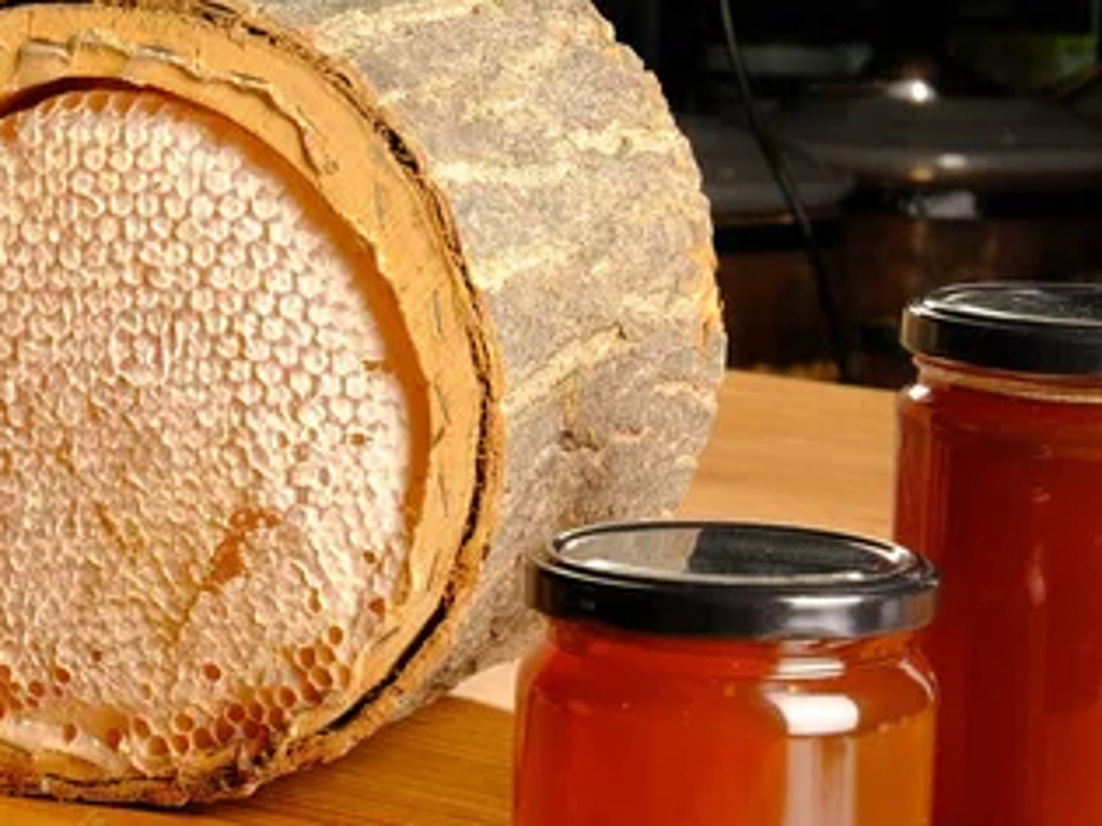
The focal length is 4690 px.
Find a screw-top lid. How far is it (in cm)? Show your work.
Location: (736, 582)
Edges: (540, 572), (932, 589)
Size in pixels = sqrt((932 - 540)^2 + (589 - 572)^2) = 392 px
Actual size: about 8.8 cm
Depth = focal length * actual size / size in pixels = 4690 * 8.8 / 392 = 105.3 cm
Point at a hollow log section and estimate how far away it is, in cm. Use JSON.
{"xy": [439, 257], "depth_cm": 119.4}
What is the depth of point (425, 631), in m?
1.215
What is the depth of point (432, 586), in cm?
120.6
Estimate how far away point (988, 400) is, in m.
1.129
